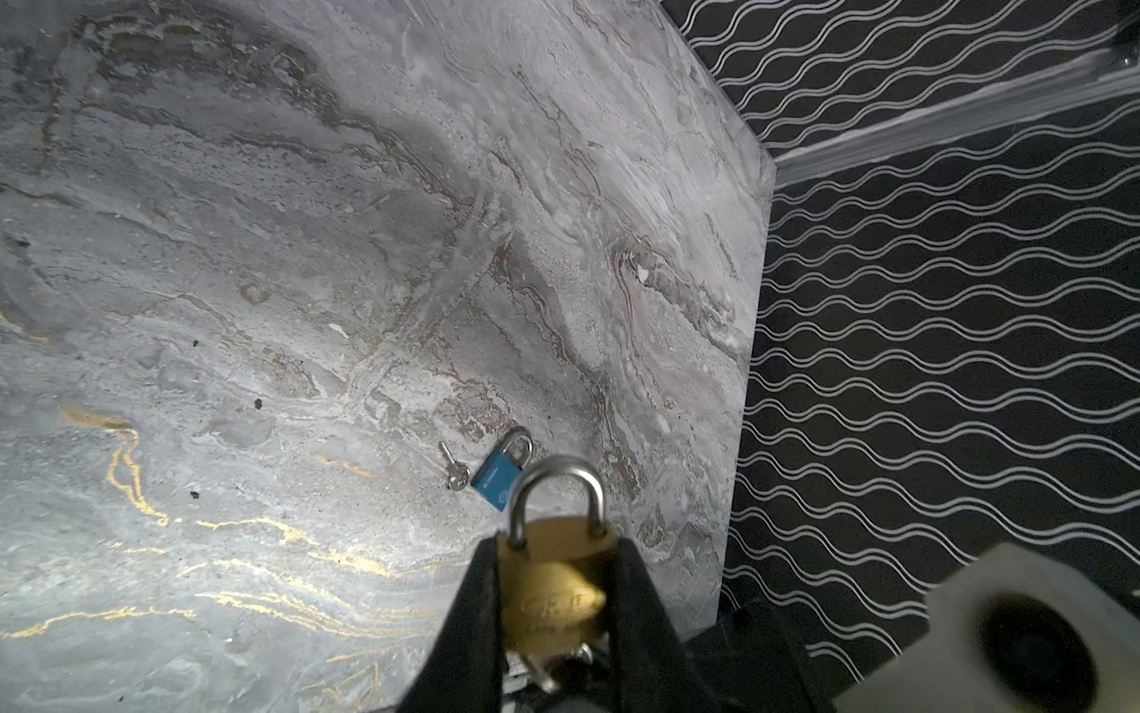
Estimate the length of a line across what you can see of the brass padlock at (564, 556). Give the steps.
Actual size ~ 2.3 cm
Edges: (499, 556), (615, 556)
Size in pixels = 615 - 499 = 116 px
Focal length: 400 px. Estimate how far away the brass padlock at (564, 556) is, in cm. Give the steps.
Depth = focal length * actual size / size in pixels = 400 * 2.3 / 116 = 7.9 cm
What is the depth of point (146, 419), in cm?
21.6
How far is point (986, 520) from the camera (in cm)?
43.8
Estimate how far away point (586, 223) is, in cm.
42.0
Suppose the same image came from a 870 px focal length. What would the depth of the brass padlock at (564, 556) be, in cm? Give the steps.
Depth = focal length * actual size / size in pixels = 870 * 2.3 / 116 = 17.2 cm
